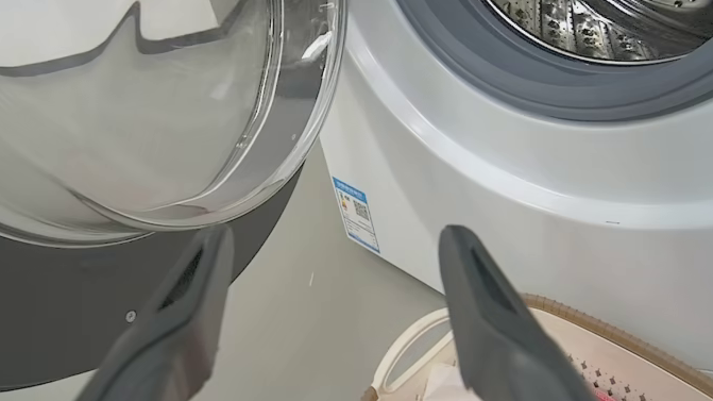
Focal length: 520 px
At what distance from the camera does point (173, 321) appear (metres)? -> around 0.08 metres
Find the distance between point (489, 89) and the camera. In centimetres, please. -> around 47 centimetres
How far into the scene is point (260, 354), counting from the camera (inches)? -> around 28 inches
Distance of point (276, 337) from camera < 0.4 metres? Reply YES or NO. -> NO
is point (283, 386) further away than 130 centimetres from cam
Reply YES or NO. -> NO
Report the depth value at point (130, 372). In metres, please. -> around 0.07 metres
